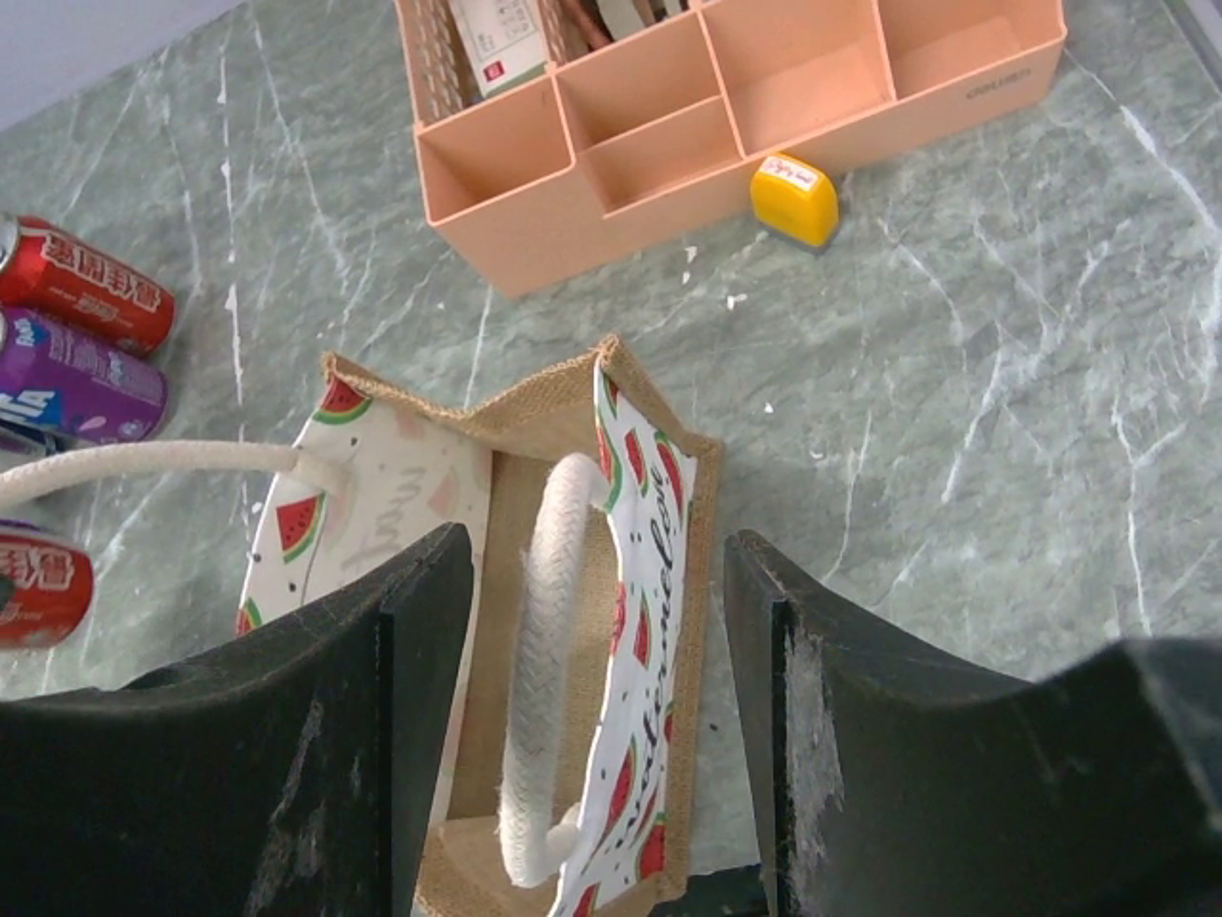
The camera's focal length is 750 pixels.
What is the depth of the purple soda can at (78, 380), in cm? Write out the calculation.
True span ≈ 6.5 cm
Edges: (64, 434), (90, 336)
Span in the image = √((90 - 64)² + (434 - 336)²) = 101 px
Distance = focal length · true span / span in the image = 750 · 6.5 / 101 = 48.3 cm
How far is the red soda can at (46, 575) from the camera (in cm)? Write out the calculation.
True span ≈ 6.2 cm
Edges: (46, 533), (46, 646)
Span in the image = 646 - 533 = 113 px
Distance = focal length · true span / span in the image = 750 · 6.2 / 113 = 41.2 cm
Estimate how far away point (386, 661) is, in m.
0.102
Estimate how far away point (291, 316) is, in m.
0.519
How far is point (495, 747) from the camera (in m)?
0.392
